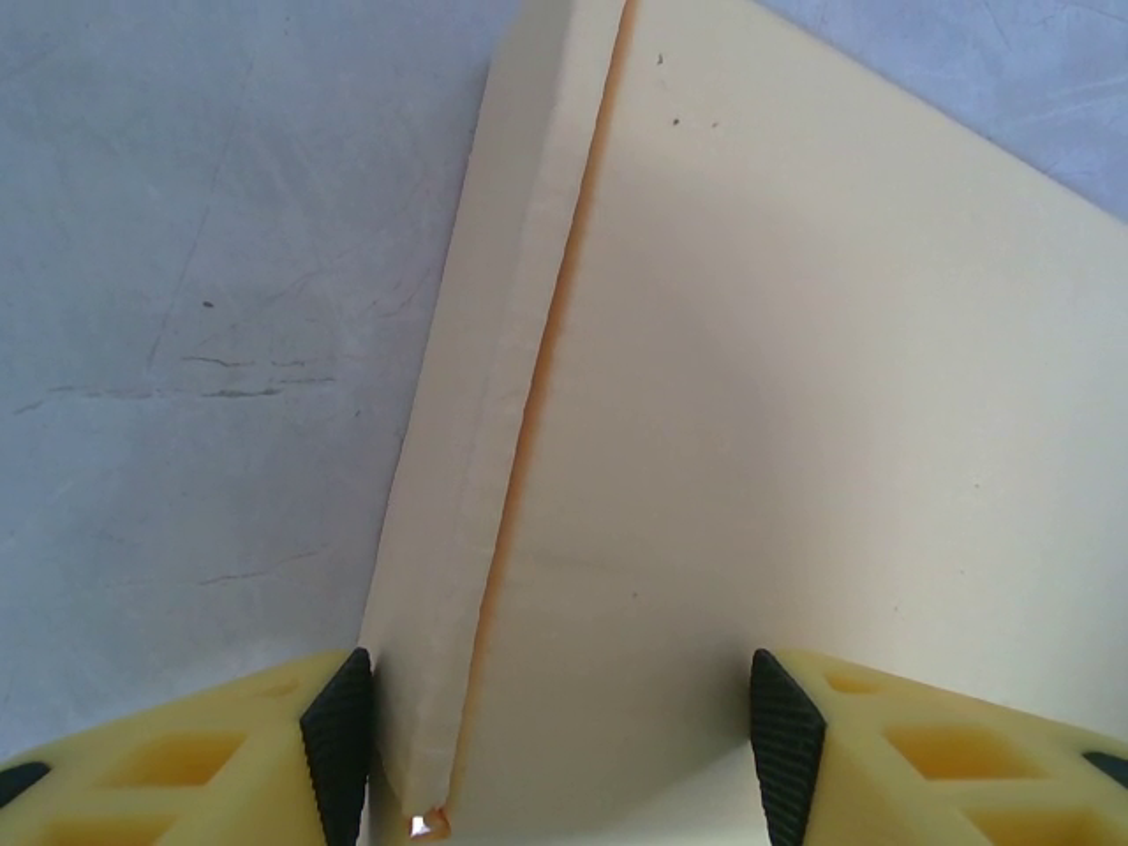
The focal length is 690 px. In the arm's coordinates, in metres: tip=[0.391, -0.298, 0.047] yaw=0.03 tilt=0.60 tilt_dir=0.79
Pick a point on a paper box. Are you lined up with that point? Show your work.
Paper box: pixel (794, 390)
Where the gripper would land if lowered vertically: (559, 687)
Gap right in the image ≈ 0.030 m
Gap up in the image ≈ 0.039 m
Image right, in the arm's axes = (cos(yaw), sin(yaw)) = (cos(0.03), sin(0.03)) = (1.000, 0.030)
Image up, in the arm's axes = (-sin(yaw), cos(yaw)) = (-0.030, 1.000)
Move = gap right · image right + gap up · image up = 0.030 · (1.000, 0.030) + 0.039 · (-0.030, 1.000) = (0.029, 0.040) m
Target = tip + move = (0.391, -0.298) + (0.029, 0.040) = (0.420, -0.258) m
Distance to move = √(0.029² + 0.040²) = 0.049 m
Lined up (within 0.02 m)? 0.049 ≥ 0.02, so no
